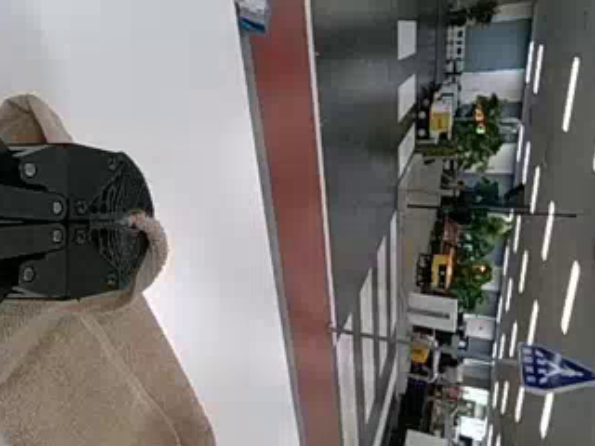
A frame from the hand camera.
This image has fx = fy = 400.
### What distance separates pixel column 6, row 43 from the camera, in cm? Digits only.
24.9

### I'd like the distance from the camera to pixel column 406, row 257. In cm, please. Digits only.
777.5

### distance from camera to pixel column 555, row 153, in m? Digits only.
8.386

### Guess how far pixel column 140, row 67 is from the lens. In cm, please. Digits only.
35.5

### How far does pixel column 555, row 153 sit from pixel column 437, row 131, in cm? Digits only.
244.3

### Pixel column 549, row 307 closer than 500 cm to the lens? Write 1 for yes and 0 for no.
0

